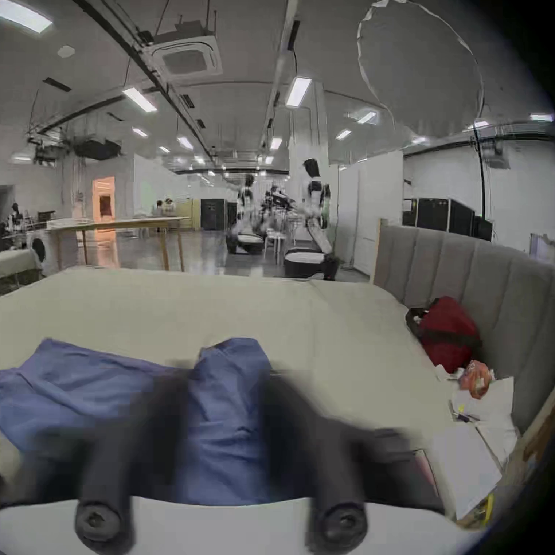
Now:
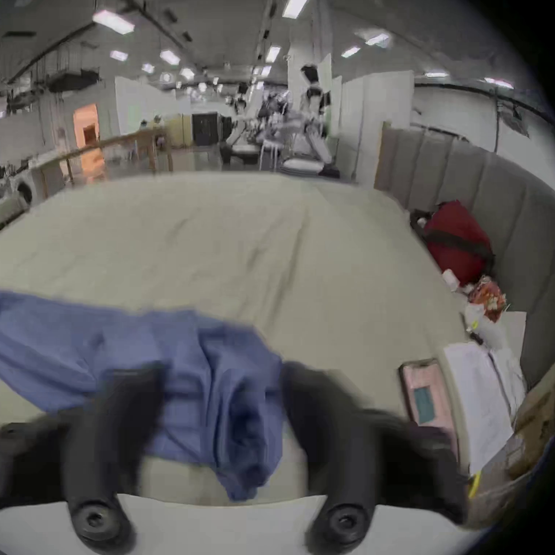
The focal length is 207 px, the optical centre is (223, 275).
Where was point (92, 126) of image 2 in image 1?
[108, 196]
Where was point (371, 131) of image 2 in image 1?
[367, 217]
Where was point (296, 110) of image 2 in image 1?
[298, 204]
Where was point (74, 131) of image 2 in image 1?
[91, 198]
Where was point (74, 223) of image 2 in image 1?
[97, 316]
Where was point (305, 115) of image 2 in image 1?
[307, 210]
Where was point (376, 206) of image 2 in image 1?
[375, 309]
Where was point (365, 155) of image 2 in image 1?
[362, 238]
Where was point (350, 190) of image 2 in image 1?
[352, 292]
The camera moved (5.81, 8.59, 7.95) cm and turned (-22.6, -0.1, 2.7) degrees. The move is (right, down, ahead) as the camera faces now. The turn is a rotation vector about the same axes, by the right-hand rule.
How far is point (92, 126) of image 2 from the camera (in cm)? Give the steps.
In image 1: (108, 196)
Lens distortion: too large to triangulate
Depth ≈ 490.6 cm
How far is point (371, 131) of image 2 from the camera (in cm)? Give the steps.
In image 1: (367, 217)
Lens distortion: too large to triangulate
Depth ≈ 186.5 cm
